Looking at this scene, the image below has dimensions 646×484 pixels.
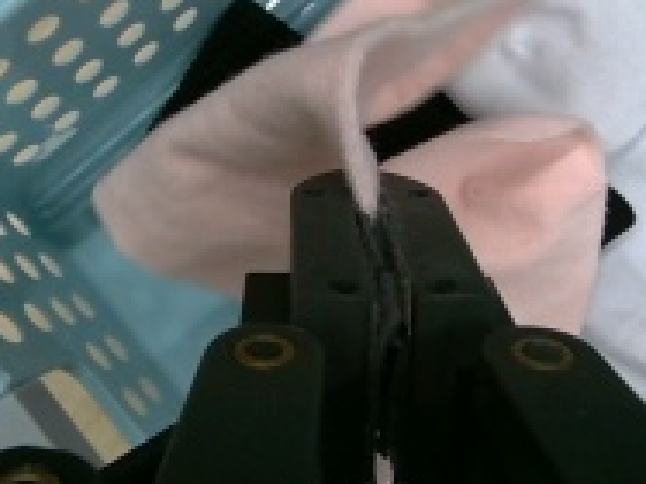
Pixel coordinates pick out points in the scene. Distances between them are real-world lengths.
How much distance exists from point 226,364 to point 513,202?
139 millimetres

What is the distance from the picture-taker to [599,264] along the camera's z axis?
22.0 cm

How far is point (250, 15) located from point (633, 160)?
122 millimetres

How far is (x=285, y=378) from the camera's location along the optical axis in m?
0.071

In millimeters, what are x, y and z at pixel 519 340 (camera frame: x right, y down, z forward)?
(20, 10, 77)

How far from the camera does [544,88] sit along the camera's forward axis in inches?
8.13

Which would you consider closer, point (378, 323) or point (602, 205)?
point (378, 323)

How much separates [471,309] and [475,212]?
119 millimetres

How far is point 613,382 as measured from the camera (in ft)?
0.234

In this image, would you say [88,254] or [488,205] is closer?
[488,205]

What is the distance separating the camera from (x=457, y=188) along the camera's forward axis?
0.198 metres

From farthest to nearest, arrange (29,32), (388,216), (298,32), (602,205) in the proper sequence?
(298,32) → (602,205) → (29,32) → (388,216)

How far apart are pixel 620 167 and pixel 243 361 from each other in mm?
178

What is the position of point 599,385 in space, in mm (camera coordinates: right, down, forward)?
(25, 13, 71)

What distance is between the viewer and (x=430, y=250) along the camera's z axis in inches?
3.74

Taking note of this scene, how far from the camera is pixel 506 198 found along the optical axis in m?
0.196

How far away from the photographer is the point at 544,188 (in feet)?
0.636

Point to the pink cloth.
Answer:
(326, 153)
